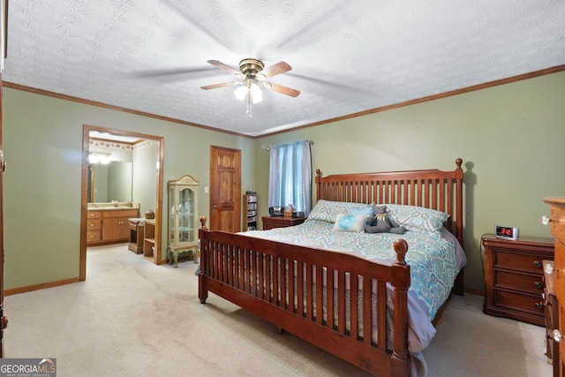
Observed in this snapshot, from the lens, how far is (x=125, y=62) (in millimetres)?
2402

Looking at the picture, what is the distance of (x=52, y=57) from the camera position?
7.70 ft

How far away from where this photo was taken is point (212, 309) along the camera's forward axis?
101 inches

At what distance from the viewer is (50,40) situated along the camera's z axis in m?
2.06

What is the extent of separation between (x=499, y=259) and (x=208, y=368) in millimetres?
2678

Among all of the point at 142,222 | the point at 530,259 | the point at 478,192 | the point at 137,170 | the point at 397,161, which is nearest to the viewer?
the point at 530,259

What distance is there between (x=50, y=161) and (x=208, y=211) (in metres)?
2.33

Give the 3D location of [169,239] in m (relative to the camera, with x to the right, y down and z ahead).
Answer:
(-1.86, 0.85, 4.22)

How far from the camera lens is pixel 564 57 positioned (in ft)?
7.70

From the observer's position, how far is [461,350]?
75.2 inches

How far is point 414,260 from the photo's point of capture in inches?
69.2

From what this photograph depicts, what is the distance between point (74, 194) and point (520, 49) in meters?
5.11

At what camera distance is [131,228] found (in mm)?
5211

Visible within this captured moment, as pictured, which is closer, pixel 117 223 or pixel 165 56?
pixel 165 56

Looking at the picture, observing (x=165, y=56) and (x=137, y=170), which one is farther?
(x=137, y=170)

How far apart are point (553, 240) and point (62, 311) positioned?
4.73m

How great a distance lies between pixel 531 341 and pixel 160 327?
303 centimetres

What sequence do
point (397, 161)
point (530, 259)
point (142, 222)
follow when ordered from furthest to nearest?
point (142, 222) > point (397, 161) > point (530, 259)

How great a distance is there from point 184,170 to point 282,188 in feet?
5.80

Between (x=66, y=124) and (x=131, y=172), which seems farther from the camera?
(x=131, y=172)

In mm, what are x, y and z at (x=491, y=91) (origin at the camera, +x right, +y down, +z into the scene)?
(2352, -1094, 2873)

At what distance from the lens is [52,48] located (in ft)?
7.16

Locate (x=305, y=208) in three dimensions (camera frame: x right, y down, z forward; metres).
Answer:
(0.41, 0.35, 4.44)
